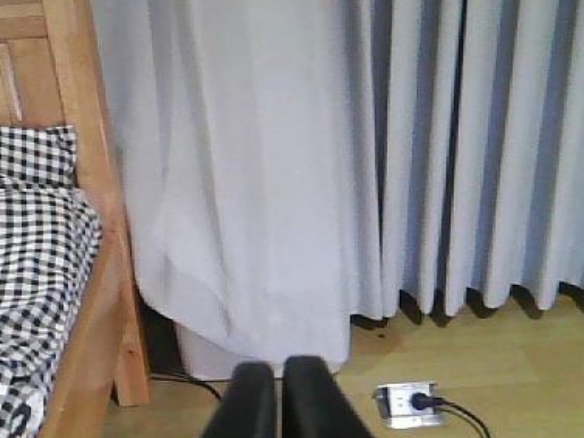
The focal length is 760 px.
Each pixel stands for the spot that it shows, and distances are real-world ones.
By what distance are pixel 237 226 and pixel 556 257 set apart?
725mm

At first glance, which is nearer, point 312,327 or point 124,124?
point 124,124

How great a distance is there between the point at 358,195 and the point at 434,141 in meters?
0.183

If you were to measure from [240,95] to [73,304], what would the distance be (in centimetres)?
48.9

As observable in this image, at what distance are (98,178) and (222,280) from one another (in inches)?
11.69

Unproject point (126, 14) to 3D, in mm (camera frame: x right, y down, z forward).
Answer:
(-283, -349, 1310)

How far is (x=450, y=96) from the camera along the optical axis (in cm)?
147.8

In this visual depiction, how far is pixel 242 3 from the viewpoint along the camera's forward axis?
50.78 inches

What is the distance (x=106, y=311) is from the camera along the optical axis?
48.12 inches

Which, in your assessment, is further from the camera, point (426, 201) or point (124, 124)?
point (426, 201)

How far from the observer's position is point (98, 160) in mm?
1274

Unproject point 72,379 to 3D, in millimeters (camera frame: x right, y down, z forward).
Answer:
(-277, 203, 965)

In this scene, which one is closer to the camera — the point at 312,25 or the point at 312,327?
the point at 312,25

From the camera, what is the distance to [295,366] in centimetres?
11.3

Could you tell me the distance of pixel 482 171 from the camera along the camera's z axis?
156.7cm

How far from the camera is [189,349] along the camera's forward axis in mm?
1518

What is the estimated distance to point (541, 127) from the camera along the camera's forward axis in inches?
61.38

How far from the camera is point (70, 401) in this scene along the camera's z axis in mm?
959

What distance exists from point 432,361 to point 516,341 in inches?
7.76

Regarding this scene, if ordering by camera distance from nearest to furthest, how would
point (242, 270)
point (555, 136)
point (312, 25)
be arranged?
point (312, 25)
point (242, 270)
point (555, 136)

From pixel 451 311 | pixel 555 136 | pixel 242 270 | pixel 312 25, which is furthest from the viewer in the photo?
pixel 451 311

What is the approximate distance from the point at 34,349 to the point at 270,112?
0.651 m

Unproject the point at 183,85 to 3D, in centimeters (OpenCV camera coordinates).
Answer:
(-18.8, -23.1, 132.8)
